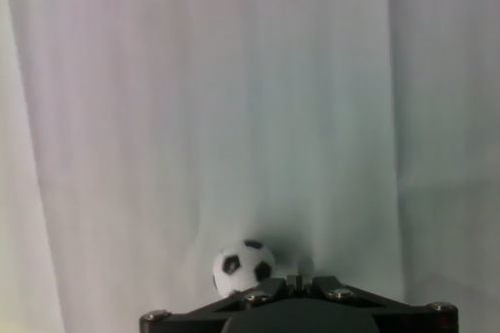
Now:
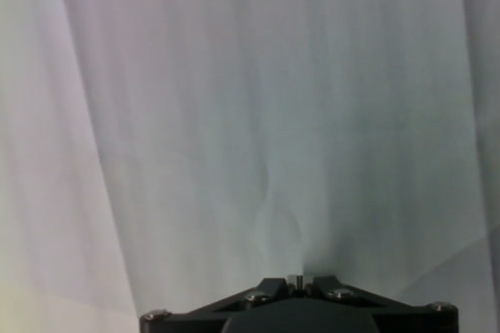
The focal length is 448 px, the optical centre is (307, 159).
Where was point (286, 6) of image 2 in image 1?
[229, 61]
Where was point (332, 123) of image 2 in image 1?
[265, 173]
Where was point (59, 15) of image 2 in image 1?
[14, 48]
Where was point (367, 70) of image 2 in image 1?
[300, 126]
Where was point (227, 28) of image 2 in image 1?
[172, 75]
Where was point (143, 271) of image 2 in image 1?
[75, 299]
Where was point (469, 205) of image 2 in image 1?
[387, 261]
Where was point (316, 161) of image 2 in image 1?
[247, 207]
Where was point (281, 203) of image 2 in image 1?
[212, 244]
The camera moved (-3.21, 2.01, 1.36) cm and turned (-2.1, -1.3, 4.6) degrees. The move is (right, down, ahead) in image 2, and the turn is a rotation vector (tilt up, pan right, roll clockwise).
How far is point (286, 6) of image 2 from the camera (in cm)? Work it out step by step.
Same point in image 1: (229, 61)
Lens distortion: small
Without the rotation = (229, 61) rotated by (2.1, 1.3, -4.6) degrees = (231, 50)
Shift in x = 231 - 286 = -55 px
Pixels from centre = 231 - 307 = -76 px
Depth = (focal length × move right - pixels from centre × move ahead) / shift = (448 × (-3.21) - (-76) × 1.36) / (-55) = (-1438.08 - (-103.36)) / (-55) = -1334.72 / (-55) = 24.3 cm
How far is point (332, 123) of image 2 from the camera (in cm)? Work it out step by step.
Same point in image 1: (265, 173)
Lens distortion: small
Without the rotation = (265, 173) rotated by (2.1, 1.3, -4.6) degrees = (276, 159)
Shift in x = 276 - 332 = -56 px
Pixels from centre = 276 - 307 = -31 px
Depth = (focal length × move right - pixels from centre × move ahead) / shift = (448 × (-3.21) - (-31) × 1.36) / (-56) = (-1438.08 - (-42.16)) / (-56) = -1395.92 / (-56) = 24.9 cm
